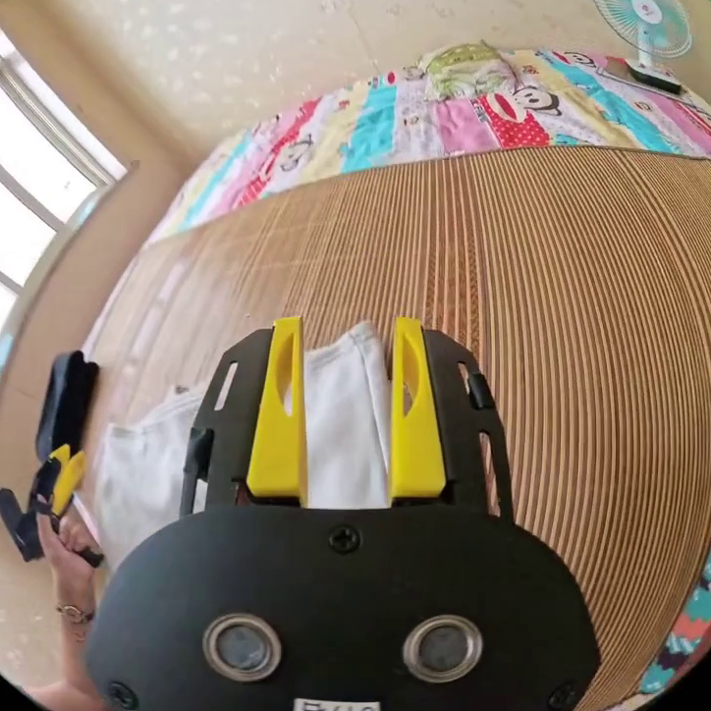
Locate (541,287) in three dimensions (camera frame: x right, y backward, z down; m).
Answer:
(0.227, -0.283, -0.077)

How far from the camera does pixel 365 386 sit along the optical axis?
318 mm

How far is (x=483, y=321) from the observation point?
299 mm

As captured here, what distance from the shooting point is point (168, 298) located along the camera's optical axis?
0.631 metres

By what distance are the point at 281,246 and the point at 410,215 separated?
0.258 m

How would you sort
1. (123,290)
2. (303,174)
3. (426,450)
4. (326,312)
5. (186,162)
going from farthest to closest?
(186,162) → (123,290) → (303,174) → (326,312) → (426,450)

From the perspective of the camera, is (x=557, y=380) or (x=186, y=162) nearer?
(x=557, y=380)

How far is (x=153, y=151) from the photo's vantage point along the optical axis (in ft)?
3.898

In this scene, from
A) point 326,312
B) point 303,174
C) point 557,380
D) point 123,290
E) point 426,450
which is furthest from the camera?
point 123,290

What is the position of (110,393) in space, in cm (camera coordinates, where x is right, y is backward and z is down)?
(-68.3, -57.9, 12.7)

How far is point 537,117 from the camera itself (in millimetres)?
400

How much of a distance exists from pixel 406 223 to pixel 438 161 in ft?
0.647

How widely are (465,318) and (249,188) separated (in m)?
0.794

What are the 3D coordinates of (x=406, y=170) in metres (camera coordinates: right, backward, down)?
(0.109, -0.475, -0.374)

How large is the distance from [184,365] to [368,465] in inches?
16.33

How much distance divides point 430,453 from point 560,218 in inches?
16.73

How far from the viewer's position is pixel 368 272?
1.304 ft

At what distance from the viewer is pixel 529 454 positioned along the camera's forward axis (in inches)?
8.90

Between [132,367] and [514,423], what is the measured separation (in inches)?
31.80

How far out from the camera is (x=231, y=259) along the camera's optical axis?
56.5 centimetres

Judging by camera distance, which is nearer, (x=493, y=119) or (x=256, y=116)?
(x=493, y=119)

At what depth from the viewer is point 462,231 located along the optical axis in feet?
1.189

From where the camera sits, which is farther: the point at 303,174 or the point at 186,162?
the point at 186,162
